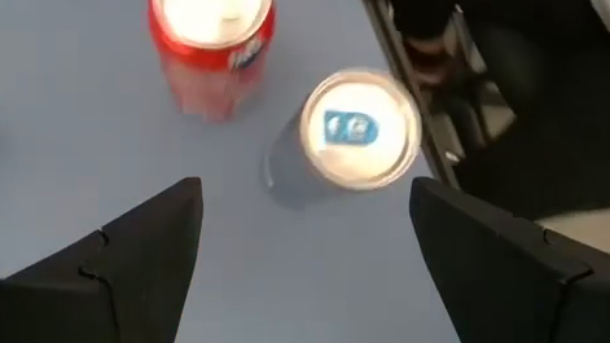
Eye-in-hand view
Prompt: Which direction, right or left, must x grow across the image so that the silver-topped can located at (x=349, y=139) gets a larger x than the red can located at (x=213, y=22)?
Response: Right.

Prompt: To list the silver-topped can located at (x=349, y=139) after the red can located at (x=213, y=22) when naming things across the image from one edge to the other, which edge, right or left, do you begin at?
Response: Left.

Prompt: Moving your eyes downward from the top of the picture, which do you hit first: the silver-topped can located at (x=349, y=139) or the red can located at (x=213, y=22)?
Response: The red can.

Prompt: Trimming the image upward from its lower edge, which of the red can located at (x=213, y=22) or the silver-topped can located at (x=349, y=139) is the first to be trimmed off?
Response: The silver-topped can.

